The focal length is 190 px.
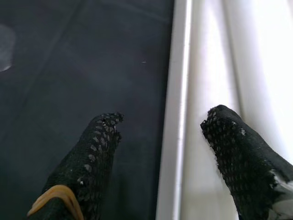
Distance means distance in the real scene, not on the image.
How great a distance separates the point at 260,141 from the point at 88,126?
0.068m

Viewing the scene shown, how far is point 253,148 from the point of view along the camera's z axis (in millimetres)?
64

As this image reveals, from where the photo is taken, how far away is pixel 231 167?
0.072m

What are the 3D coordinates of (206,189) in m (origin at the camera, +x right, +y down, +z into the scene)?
(0.031, 0.041, 0.094)

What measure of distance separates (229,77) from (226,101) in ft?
0.058

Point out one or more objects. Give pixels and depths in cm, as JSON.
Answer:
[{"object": "loose leg", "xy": [206, 69], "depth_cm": 12.0}]

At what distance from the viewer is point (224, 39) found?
0.419ft

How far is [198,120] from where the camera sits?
10.8 centimetres

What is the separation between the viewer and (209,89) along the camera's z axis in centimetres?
11.5

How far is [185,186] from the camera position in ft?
0.317

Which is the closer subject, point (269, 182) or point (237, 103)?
point (269, 182)

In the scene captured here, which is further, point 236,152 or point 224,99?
point 224,99

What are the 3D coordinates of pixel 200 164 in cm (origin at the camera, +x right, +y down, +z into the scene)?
(2.9, 3.0, 9.9)

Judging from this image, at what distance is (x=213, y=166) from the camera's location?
3.89 inches

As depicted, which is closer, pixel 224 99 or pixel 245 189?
pixel 245 189

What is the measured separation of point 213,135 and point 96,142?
5.4 centimetres

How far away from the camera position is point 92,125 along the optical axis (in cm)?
8.1

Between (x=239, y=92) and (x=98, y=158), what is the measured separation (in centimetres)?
9.2
